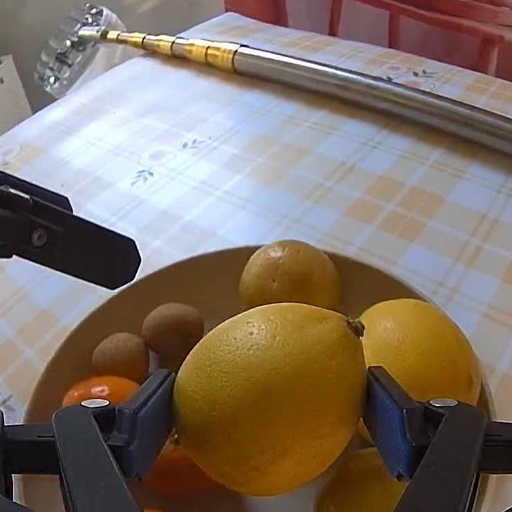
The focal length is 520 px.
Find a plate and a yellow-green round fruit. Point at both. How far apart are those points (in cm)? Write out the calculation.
Plate: at (203, 282), depth ≈ 26.1 cm
Yellow-green round fruit: at (268, 394), depth ≈ 11.3 cm
Offset across the image ≈ 3.8 cm
Depth offset = 26.1 - 11.3 = 14.8 cm
Distance = sqrt(offset across the image^2 + depth offset^2) = sqrt(3.8^2 + 14.8^2) = 15.3 cm
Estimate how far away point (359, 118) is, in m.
0.40
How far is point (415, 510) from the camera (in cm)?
6.2
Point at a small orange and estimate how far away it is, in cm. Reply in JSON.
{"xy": [176, 475], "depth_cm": 18.8}
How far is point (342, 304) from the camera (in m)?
0.25
